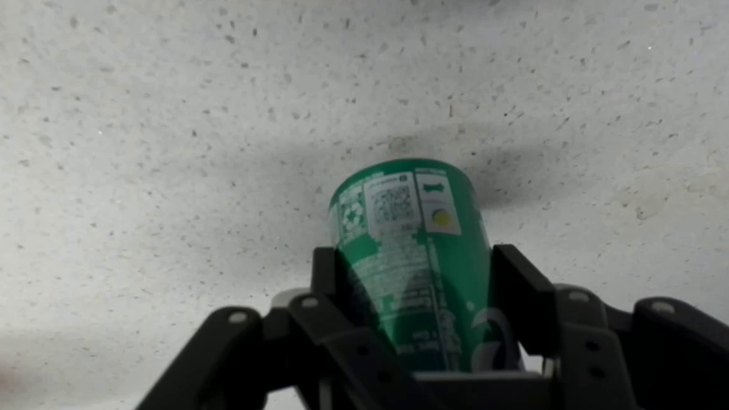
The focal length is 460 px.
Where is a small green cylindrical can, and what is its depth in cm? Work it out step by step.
Location: (408, 195)
Edge pixels: (353, 287), (489, 251)
Apparent size = sqrt((489 - 353)^2 + (287 - 251)^2) = 141 px
Physical size ≈ 4.6 cm
Depth = focal length * physical size / apparent size = 460 * 4.6 / 141 = 15.0 cm
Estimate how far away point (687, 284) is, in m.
0.308
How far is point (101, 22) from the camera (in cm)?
14.0
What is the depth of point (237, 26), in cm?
14.6
